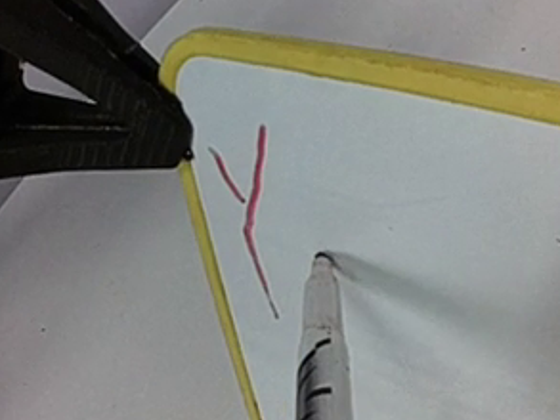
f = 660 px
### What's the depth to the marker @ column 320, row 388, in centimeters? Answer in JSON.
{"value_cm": 11.5}

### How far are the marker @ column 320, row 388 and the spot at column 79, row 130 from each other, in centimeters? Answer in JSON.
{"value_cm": 9.9}

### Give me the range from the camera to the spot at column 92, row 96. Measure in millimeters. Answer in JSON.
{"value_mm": 161}

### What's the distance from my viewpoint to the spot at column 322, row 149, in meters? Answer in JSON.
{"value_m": 0.140}

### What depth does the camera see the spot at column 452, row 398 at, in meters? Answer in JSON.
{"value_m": 0.154}

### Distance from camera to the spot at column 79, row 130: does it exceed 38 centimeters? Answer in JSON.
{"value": false}

